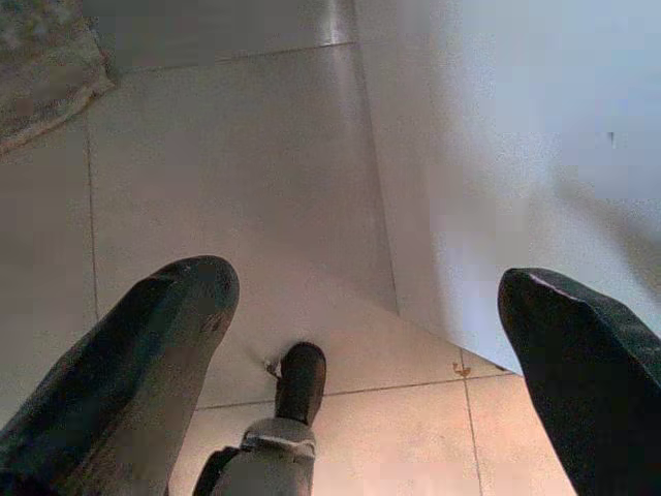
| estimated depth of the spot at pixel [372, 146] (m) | 0.647 |
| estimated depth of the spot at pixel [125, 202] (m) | 0.654 |
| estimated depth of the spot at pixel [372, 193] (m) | 0.650 |
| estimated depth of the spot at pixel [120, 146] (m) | 0.662 |
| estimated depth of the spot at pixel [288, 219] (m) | 0.653 |
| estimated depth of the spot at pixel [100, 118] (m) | 0.664 |
